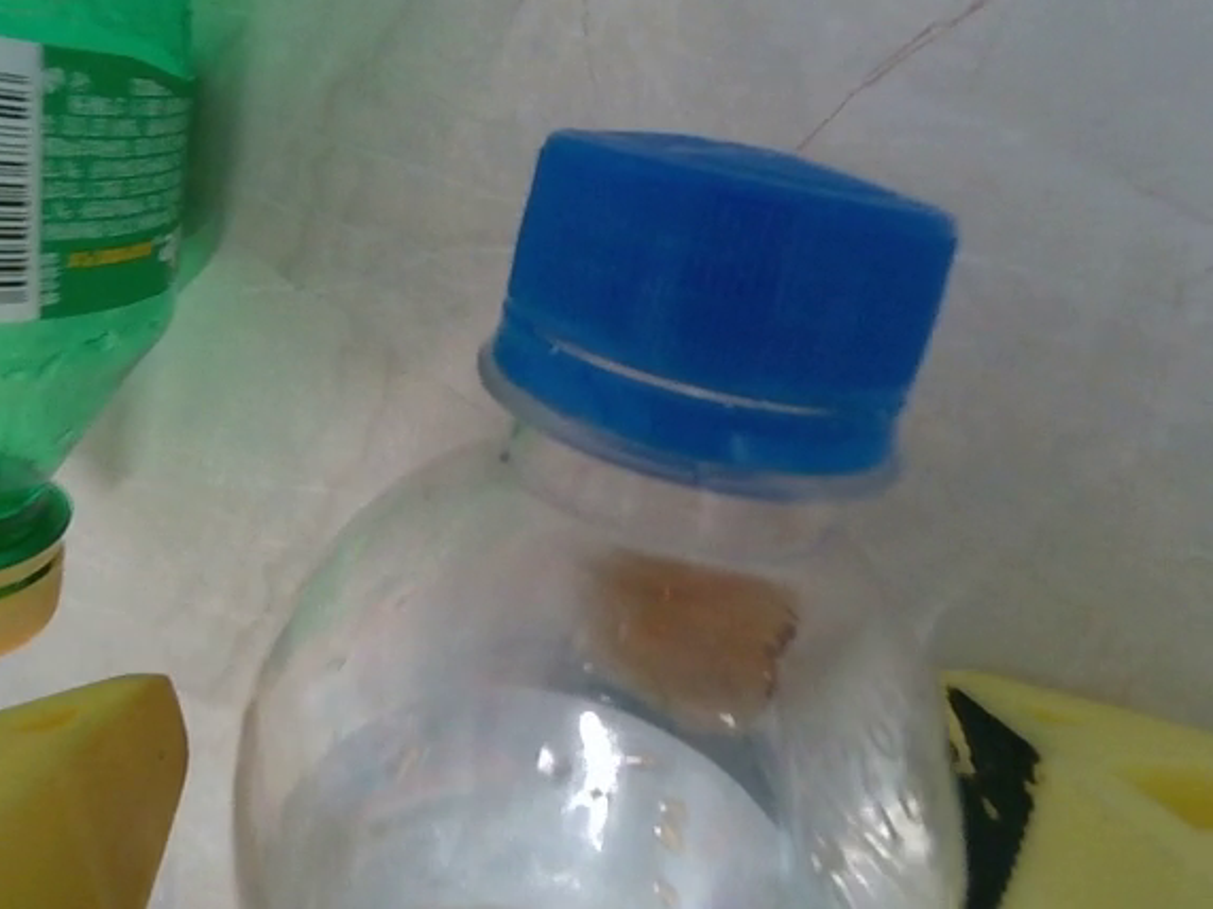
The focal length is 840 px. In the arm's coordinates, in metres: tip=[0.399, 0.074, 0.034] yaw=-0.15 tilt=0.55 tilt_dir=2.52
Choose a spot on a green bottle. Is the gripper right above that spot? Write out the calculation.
Green bottle: at (28, 81)
Going straight down, the gripper lands at: (560, 700)
Gap right in the picture ≈ -0.051 m
Gap up in the picture ≈ 0.069 m
Picture right, in the arm's axes = (cos(yaw), sin(yaw)) = (cos(-0.15), sin(-0.15)) = (0.989, -0.149)
Picture up, in the arm's axes = (-sin(yaw), cos(yaw)) = (0.149, 0.989)
Move = gap right × picture right + gap up × picture up = -0.051 × (0.989, -0.149) + 0.069 × (0.149, 0.989) = (-0.040, 0.076) m
New position = tip + move = (0.399, 0.074) + (-0.040, 0.076) = (0.359, 0.150) m
Length of the move = √((-0.040)² + 0.076²) = 0.086 m
Lined up (within 0.02 m)? 0.086 ≥ 0.02, so no
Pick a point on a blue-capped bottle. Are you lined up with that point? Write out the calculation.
Blue-capped bottle: at (595, 670)
Going straight down, the gripper lands at: (560, 700)
Gap right in the picture ≈ 0.004 m
Gap up in the picture ≈ 0.004 m
Picture right, in the arm's axes = (cos(yaw), sin(yaw)) = (cos(-0.15), sin(-0.15)) = (0.989, -0.149)
Picture up, in the arm's axes = (-sin(yaw), cos(yaw)) = (0.149, 0.989)
Move = gap right × picture right + gap up × picture up = 0.004 × (0.989, -0.149) + 0.004 × (0.149, 0.989) = (0.005, 0.003) m
New position = tip + move = (0.399, 0.074) + (0.005, 0.003) = (0.404, 0.077) m
Length of the move = √(0.005² + 0.003²) = 0.006 m
Lined up (within 0.02 m)? 0.006 < 0.02, so yes
